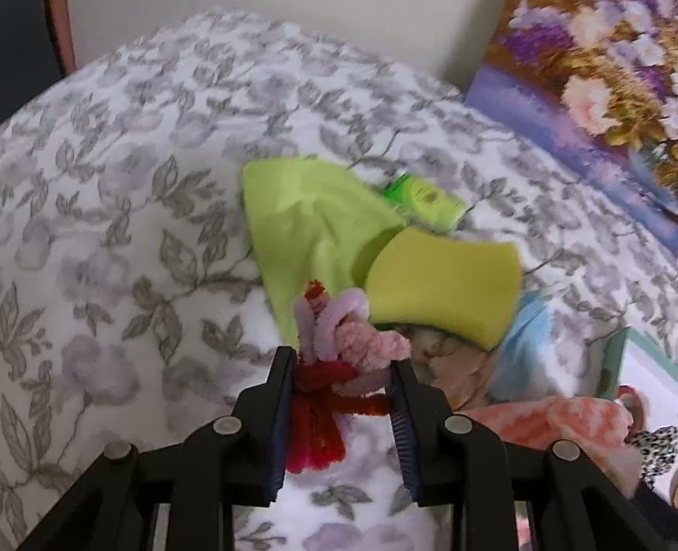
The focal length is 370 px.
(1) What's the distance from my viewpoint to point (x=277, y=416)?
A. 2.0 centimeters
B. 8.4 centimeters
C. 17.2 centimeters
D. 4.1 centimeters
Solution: B
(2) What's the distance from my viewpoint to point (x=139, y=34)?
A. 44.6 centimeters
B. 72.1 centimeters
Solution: B
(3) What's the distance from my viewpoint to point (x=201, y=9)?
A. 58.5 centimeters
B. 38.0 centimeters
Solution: A
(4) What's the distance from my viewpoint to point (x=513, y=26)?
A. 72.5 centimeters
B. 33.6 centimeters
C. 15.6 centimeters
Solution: B
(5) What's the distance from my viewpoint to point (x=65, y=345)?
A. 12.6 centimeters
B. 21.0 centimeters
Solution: B
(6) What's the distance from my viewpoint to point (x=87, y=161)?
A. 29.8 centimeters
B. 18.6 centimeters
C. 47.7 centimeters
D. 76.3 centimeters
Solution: A
